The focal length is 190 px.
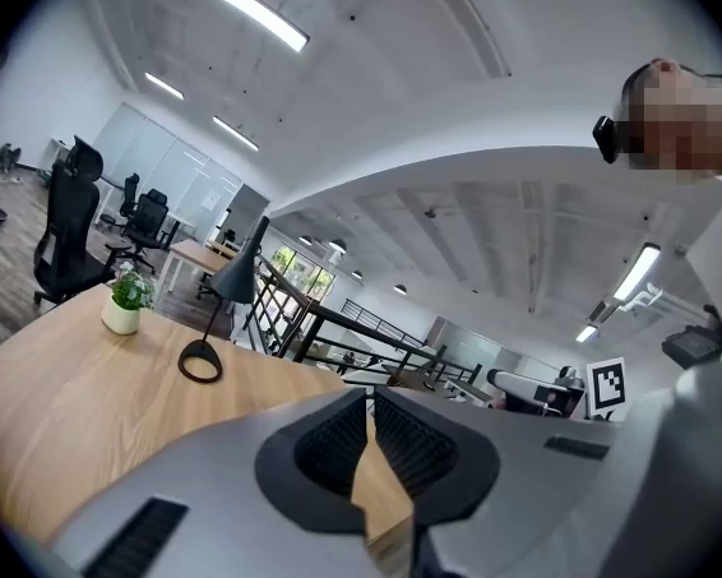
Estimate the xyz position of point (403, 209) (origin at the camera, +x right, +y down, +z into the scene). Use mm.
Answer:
(891, -1671, 3827)

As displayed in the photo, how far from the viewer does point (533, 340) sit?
4111mm

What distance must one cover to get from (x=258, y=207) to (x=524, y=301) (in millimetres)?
7368

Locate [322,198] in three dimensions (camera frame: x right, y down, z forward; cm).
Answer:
(-53.6, -123.6, 246.9)

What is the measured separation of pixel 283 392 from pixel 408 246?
15.853 feet

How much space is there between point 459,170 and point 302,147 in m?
4.117

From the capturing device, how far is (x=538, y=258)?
254.3 centimetres

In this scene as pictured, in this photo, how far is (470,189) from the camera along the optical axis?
2.399m

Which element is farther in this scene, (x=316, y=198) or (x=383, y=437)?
(x=316, y=198)

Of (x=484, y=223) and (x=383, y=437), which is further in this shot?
(x=484, y=223)

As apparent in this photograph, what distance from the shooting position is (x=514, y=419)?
0.054 meters

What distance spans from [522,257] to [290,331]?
12.578 feet

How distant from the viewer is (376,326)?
6.920 meters

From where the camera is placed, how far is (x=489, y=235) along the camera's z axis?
2.940 m

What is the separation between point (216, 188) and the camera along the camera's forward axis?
370.8 centimetres

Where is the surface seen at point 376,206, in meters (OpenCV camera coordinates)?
(0.363, -1.938, 4.274)

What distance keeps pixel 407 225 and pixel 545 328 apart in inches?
186.43

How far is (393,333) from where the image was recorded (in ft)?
22.023

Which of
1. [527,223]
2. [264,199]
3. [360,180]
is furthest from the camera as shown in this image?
[264,199]

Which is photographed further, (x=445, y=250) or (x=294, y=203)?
(x=445, y=250)

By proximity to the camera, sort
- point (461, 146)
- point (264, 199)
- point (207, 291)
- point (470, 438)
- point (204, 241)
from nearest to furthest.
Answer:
1. point (470, 438)
2. point (461, 146)
3. point (207, 291)
4. point (204, 241)
5. point (264, 199)

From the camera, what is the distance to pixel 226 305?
270.0 cm

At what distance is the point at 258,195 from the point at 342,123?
305.1 centimetres
